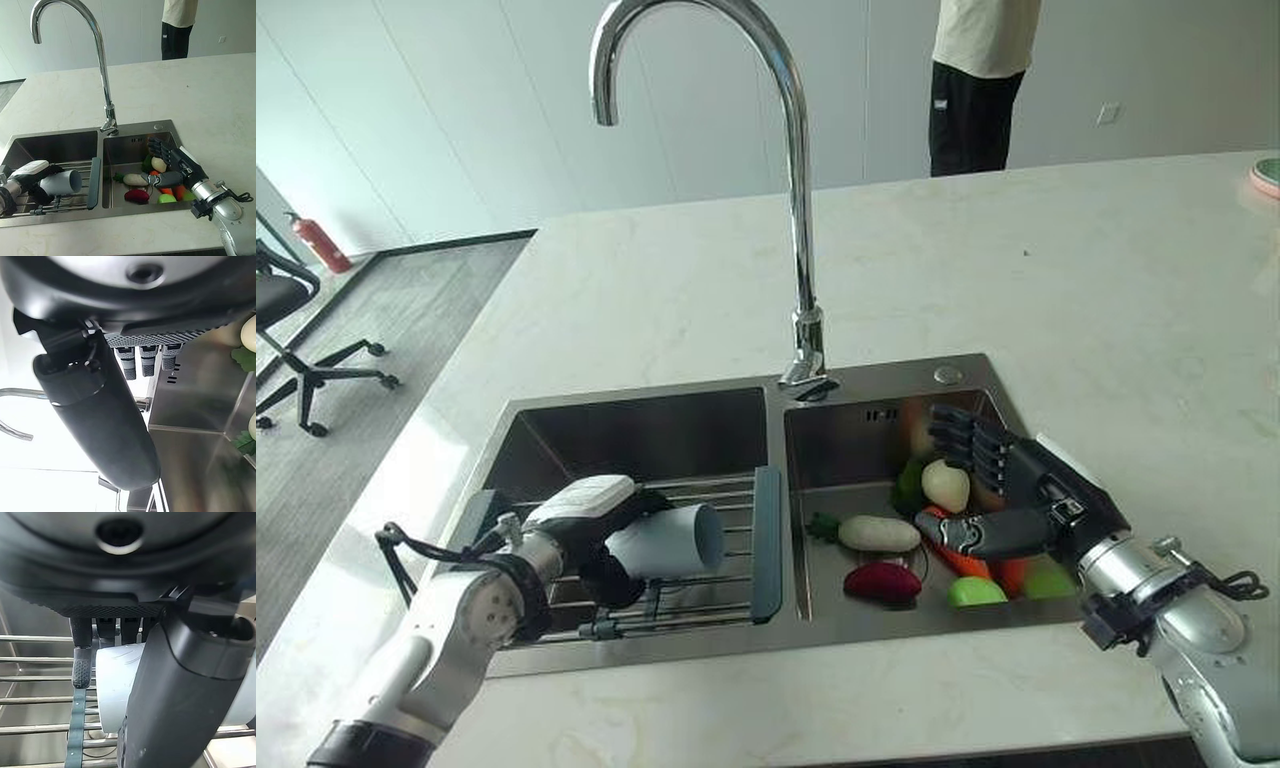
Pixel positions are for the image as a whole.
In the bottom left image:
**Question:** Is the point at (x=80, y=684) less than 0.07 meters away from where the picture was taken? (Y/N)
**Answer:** N

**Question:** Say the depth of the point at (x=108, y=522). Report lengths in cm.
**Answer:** Around 4.0 centimeters

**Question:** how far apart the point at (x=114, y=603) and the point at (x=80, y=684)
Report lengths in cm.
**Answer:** Around 9.2 centimeters

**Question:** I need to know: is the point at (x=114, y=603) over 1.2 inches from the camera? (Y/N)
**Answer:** Y

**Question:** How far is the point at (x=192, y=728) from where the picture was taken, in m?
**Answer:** Around 0.062 meters

